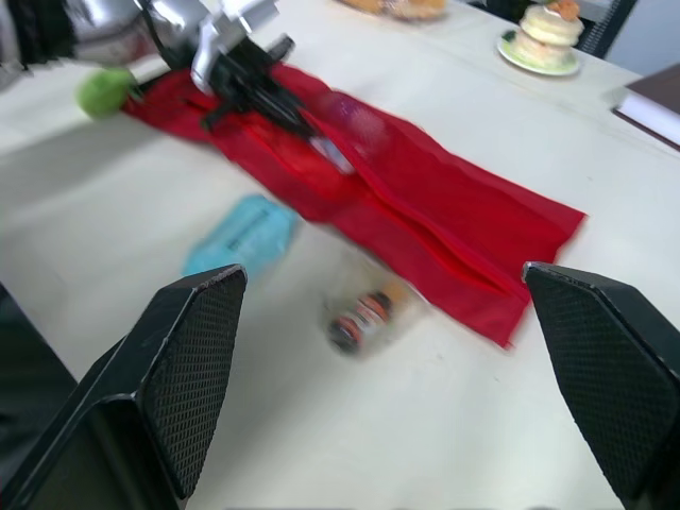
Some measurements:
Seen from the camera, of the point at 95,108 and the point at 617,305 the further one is the point at 95,108.
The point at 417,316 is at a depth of 29.8 cm.
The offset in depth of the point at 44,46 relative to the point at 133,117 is -10.5 cm.
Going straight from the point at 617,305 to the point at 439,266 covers 25.4 cm.
